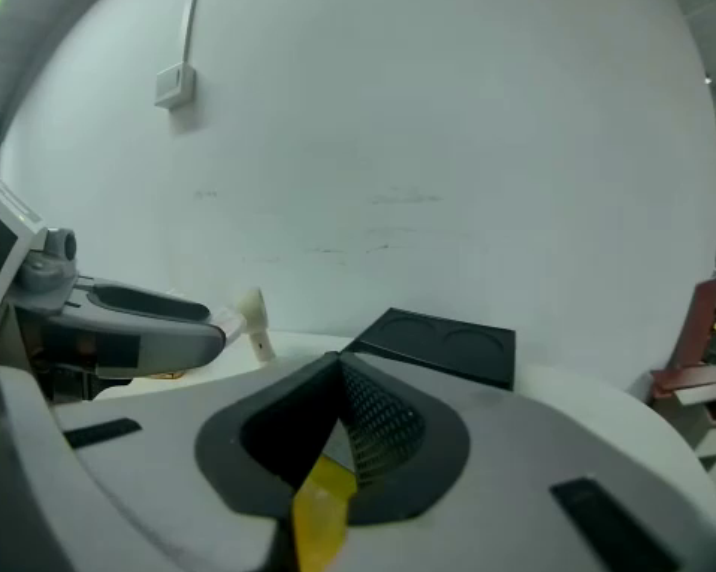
What's the distance from my viewpoint to the point at (401, 341)?
12.3 in
From the camera, how far is the point at (456, 400)?
2.9 in
How far does the camera sit from the point at (172, 251)?
17.5 in
Report the depth value at the point at (486, 148).
13.4 in
i need the depth for the point at (341, 165)
14.4 in
Can you measure the point at (489, 165) to the point at (172, 251)?
28.3 in
